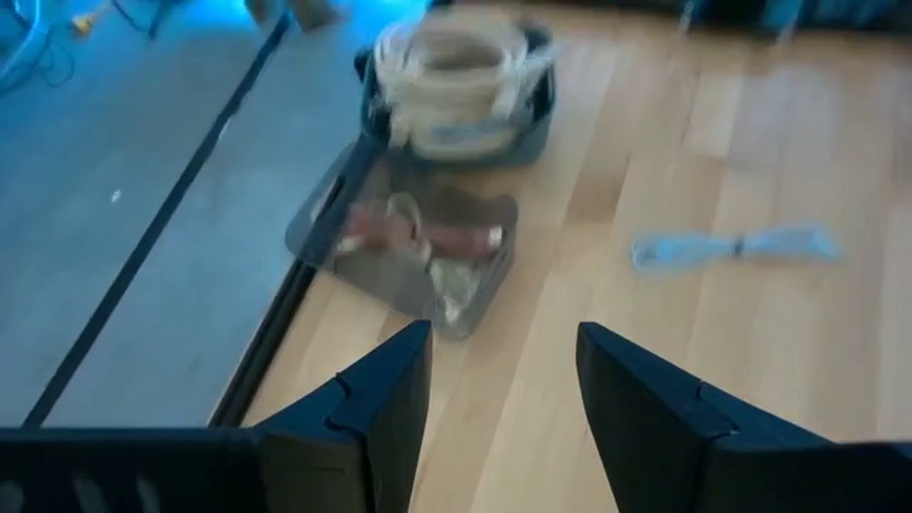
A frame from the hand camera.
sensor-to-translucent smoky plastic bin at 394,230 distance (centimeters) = 50.7
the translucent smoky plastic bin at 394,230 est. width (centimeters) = 14.9
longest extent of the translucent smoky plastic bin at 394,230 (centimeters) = 21.1
